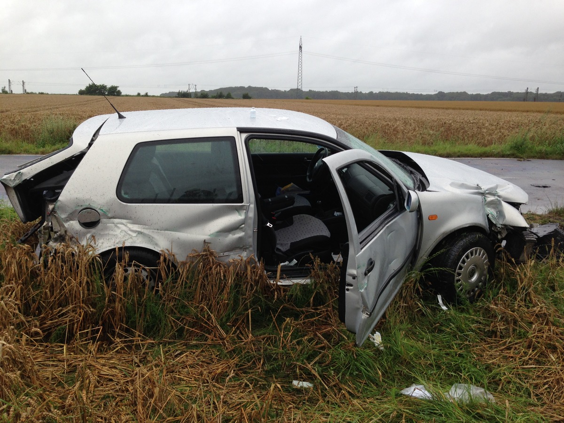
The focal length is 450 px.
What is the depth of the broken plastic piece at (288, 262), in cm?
378.4
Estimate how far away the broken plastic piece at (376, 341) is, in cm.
319.7
